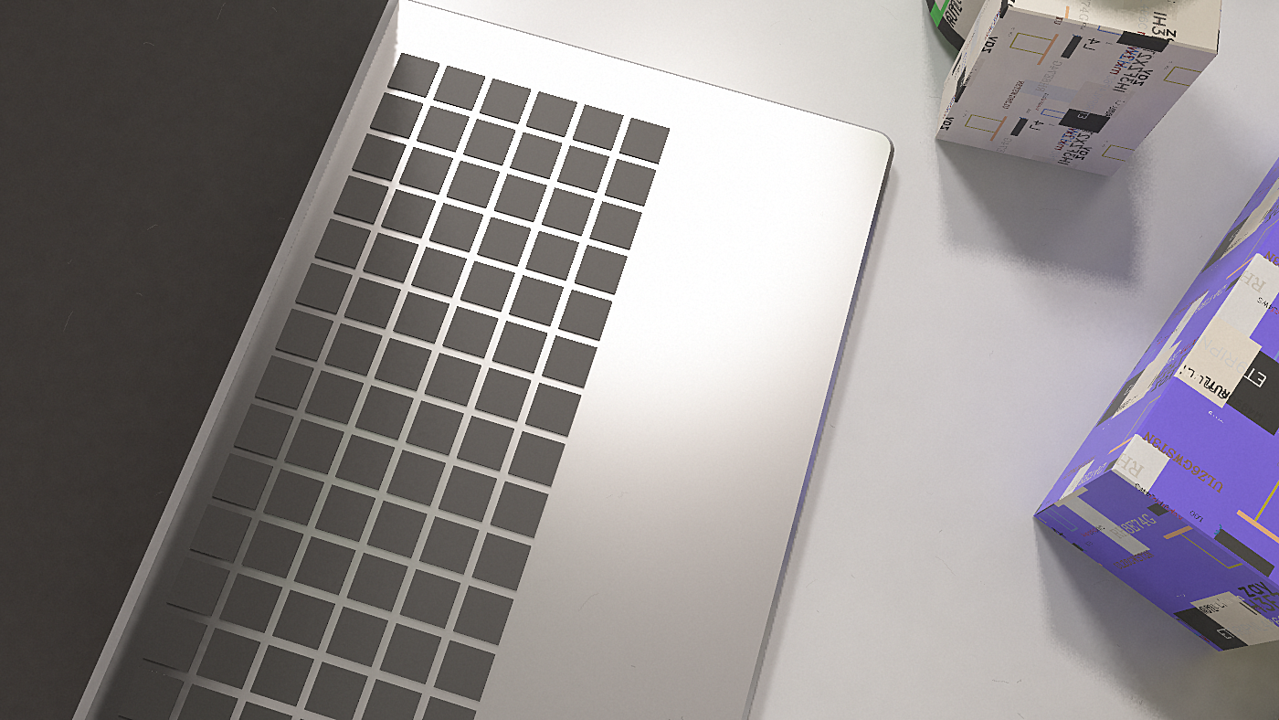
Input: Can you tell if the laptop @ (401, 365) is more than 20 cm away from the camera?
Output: Yes.
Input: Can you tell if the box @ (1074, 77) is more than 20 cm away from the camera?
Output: Yes.
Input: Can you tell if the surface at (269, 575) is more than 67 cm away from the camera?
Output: No.
